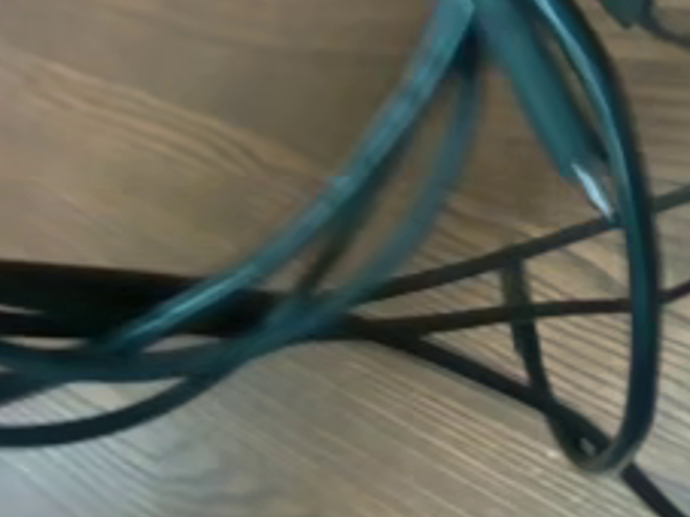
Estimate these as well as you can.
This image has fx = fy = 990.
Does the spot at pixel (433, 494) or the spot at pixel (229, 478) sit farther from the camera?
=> The spot at pixel (229, 478).
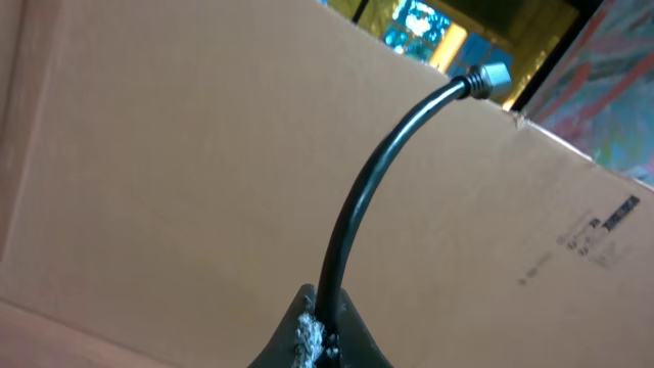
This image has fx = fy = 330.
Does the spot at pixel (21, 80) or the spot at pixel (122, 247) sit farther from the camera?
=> The spot at pixel (122, 247).
